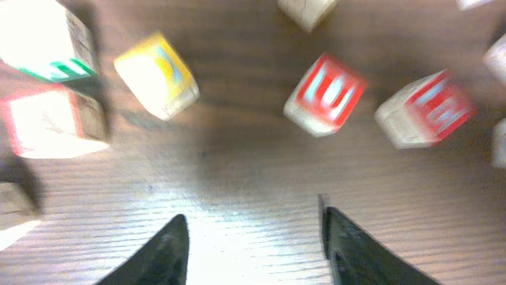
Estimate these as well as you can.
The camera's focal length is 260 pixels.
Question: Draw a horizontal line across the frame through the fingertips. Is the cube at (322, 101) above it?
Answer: yes

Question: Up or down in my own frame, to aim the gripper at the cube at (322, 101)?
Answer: up

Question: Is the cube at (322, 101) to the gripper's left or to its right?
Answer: right

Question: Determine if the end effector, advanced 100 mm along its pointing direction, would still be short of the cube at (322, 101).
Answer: no

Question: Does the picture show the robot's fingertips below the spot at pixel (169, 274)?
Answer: no

